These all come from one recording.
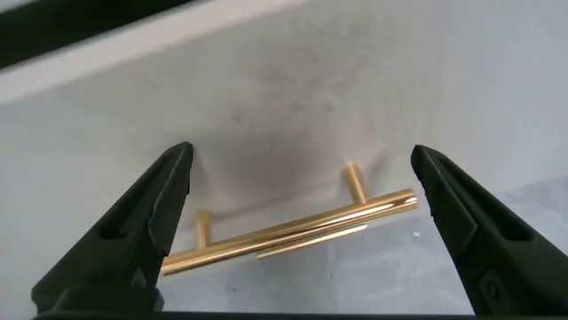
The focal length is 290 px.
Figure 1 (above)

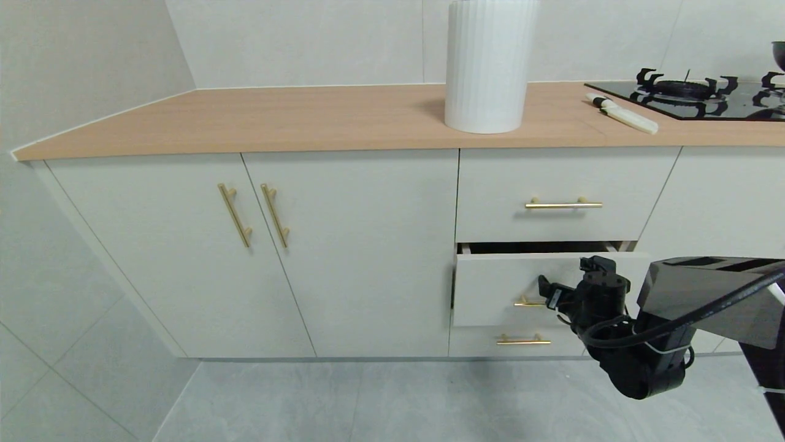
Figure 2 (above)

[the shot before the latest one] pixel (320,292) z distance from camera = 57.0 centimeters.
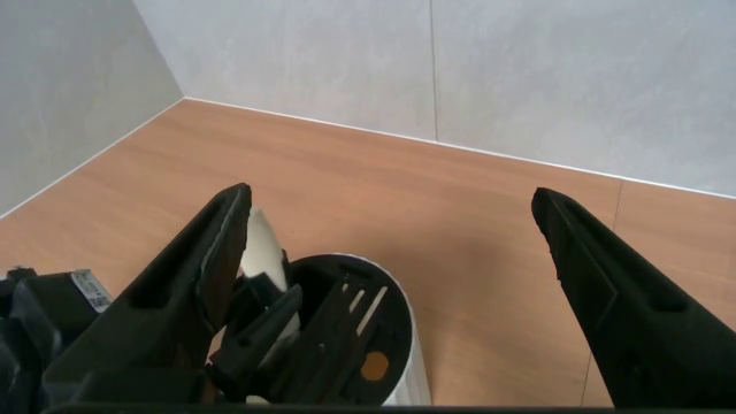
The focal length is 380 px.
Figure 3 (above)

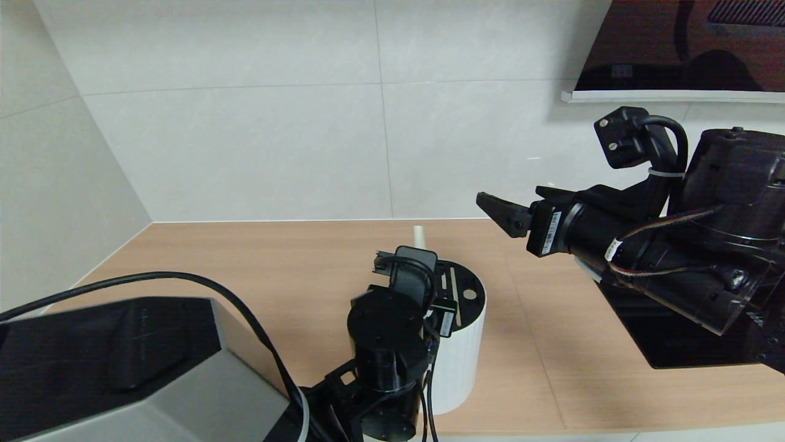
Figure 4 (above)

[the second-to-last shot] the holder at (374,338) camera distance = 27.7 centimeters.
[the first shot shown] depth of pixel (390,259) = 57.5 centimeters.
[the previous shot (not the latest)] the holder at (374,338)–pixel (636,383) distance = 21.5 centimeters.
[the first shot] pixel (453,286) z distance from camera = 52.9 centimeters.
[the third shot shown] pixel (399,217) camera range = 62.3 centimeters.
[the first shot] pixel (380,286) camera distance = 55.3 centimeters.
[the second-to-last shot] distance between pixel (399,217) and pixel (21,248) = 75.7 centimeters.
